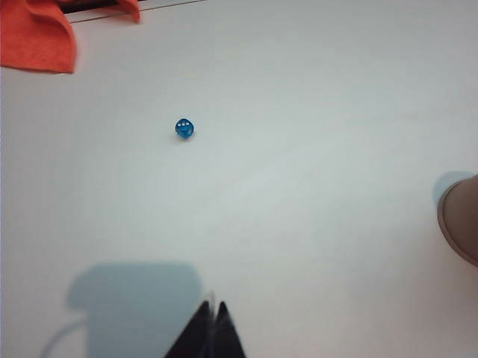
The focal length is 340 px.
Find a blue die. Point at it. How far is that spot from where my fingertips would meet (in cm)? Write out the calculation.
Where the fingertips would meet: pixel (212, 315), depth ≈ 9.5 cm
Blue die: pixel (184, 128), depth ≈ 27.6 cm
Forward = object depth − fingertip depth = 27.6 − 9.5 = 18.1 cm
Right of the fingertips ≈ -4.0 cm
Down from the fingertips ≈ -8.0 cm
Total distance = √(forward² + right² + down²) = √(18.1² + (-4.0)² + (-8.0)²) = 20.2 cm
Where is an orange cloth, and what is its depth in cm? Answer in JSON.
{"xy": [37, 41], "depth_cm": 32.0}
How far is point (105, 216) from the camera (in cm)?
25.4
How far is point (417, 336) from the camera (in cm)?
22.4
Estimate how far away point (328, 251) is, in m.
0.247
